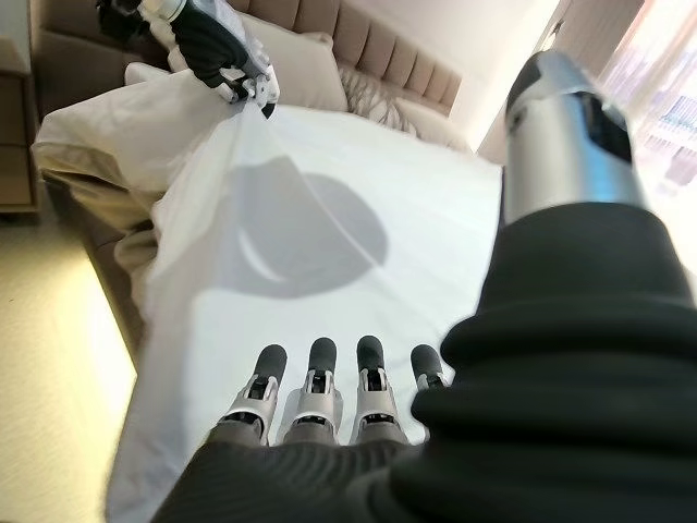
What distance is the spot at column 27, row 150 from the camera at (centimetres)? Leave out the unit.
70.1

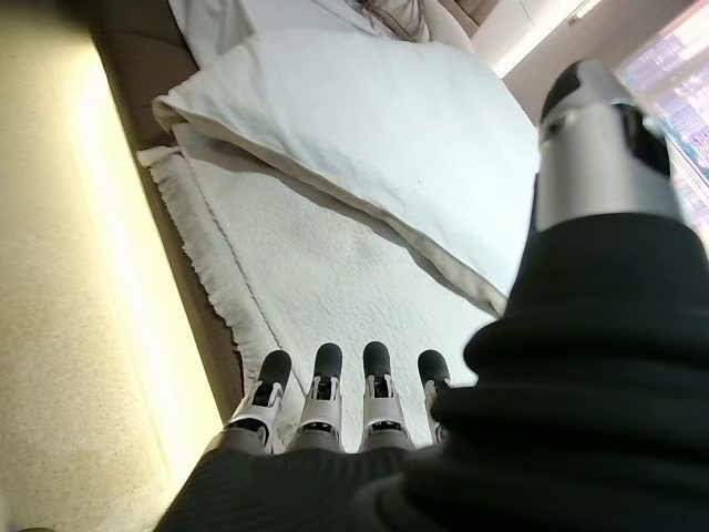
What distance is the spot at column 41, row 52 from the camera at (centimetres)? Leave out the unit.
70.3

